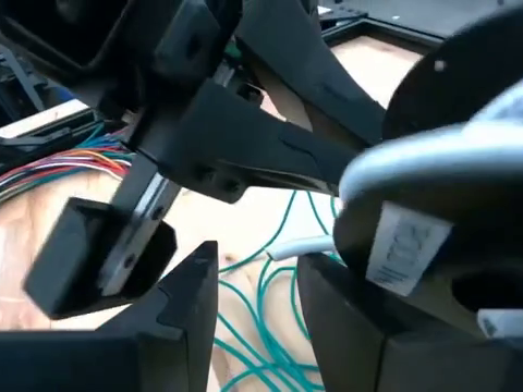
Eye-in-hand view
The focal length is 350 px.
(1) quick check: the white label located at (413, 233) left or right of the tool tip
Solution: right
